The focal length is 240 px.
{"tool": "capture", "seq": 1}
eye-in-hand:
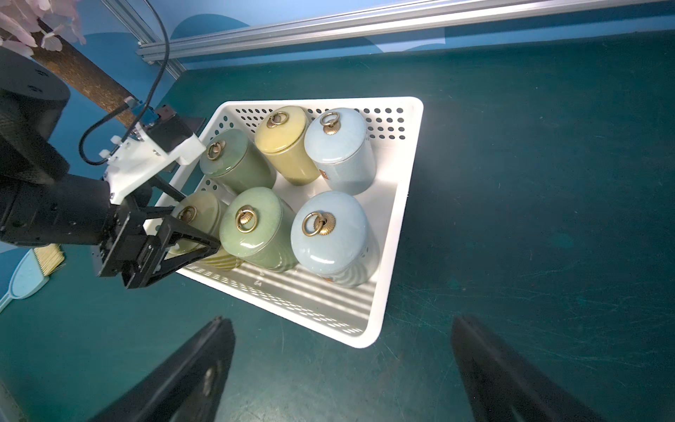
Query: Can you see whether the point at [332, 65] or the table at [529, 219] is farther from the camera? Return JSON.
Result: {"estimate": "point at [332, 65]"}
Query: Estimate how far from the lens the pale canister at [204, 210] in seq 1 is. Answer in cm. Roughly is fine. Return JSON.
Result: {"estimate_cm": 30}
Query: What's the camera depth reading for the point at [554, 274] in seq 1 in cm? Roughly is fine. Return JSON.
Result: {"estimate_cm": 24}
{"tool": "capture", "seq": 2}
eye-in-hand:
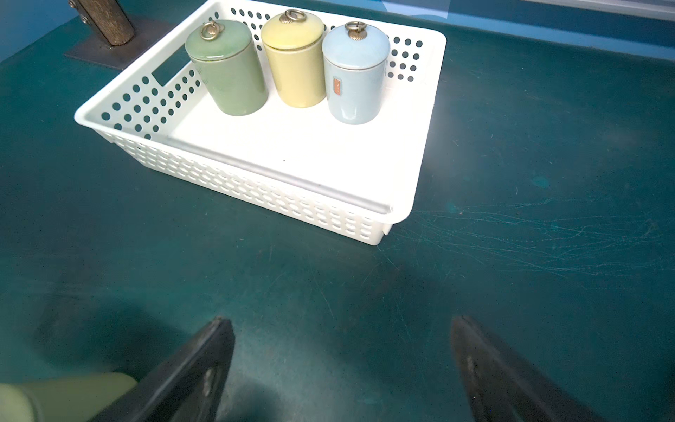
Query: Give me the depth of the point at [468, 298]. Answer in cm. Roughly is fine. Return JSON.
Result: {"estimate_cm": 23}
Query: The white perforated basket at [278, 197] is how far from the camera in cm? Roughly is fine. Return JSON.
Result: {"estimate_cm": 24}
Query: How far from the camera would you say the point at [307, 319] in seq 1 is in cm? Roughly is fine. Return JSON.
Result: {"estimate_cm": 21}
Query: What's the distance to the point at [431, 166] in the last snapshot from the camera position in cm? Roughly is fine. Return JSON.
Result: {"estimate_cm": 31}
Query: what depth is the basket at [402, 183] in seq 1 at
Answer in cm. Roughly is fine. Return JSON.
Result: {"estimate_cm": 25}
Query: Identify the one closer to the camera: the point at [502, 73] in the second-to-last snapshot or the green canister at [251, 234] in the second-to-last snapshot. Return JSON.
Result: {"estimate": "green canister at [251, 234] in the second-to-last snapshot"}
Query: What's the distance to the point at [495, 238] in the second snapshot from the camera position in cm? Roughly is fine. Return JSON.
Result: {"estimate_cm": 26}
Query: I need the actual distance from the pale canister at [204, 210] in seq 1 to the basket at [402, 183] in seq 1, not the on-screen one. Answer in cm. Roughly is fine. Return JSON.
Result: {"estimate_cm": 24}
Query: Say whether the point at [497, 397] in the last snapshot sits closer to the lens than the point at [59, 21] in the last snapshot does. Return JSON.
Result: {"estimate": true}
